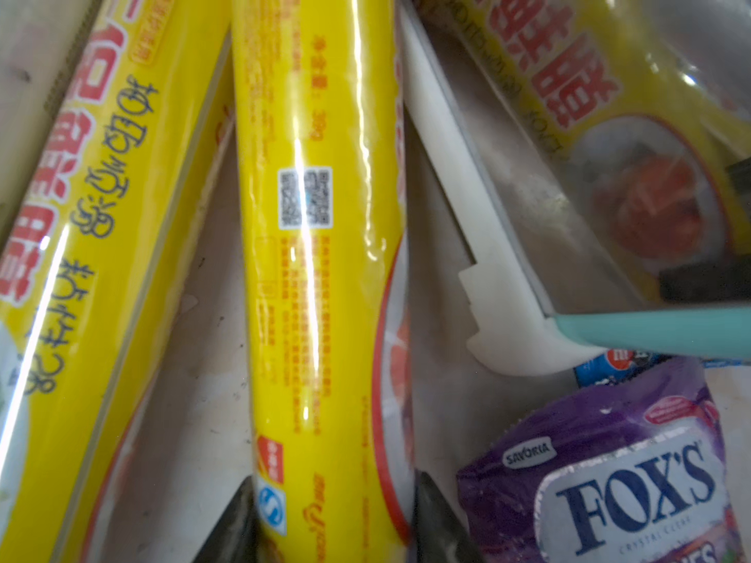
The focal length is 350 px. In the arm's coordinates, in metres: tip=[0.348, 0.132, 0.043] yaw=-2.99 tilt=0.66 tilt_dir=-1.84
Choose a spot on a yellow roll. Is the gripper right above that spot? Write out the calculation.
Yellow roll: pixel (315, 240)
Where the gripper would land: (335, 494)
Gap right in the picture: about -0.014 m
Gap up in the picture: about 0.058 m
Picture right, in the arm's axes = (cos(yaw), sin(yaw)) = (cos(-2.99), sin(-2.99)) = (-0.989, -0.151)
Picture up, in the arm's axes = (-sin(yaw), cos(yaw)) = (0.151, -0.989)
Move = gap right * picture right + gap up * picture up = -0.014 * (-0.989, -0.151) + 0.058 * (0.151, -0.989) = (0.023, -0.055) m
Target = tip + move = (0.348, 0.132) + (0.023, -0.055) = (0.371, 0.077) m
Length of the move = sqrt(0.023^2 + (-0.055)^2) = 0.060 m
Lined up (within 0.02 m)? 0.060 >= 0.02, so no
